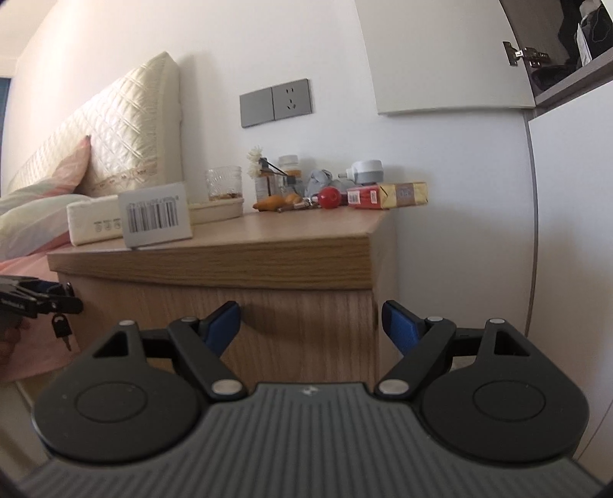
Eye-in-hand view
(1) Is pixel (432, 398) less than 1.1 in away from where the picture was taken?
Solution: no
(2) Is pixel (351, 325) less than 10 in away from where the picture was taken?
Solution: yes
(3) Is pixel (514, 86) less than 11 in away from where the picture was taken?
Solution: no
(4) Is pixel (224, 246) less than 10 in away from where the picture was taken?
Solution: yes
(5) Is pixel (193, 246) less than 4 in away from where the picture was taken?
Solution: no
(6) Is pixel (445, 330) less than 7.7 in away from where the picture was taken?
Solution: yes
